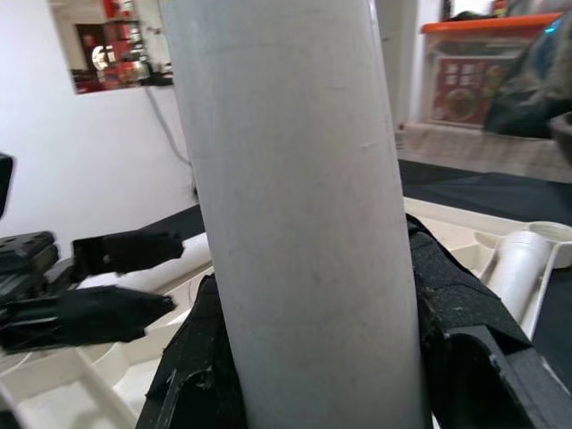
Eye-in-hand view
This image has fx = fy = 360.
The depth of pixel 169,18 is 0.061m.
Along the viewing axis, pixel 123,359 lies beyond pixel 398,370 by 0.236m.
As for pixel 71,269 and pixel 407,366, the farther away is pixel 71,269.
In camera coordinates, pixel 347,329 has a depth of 0.056m.
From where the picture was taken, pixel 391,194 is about 0.061m away.
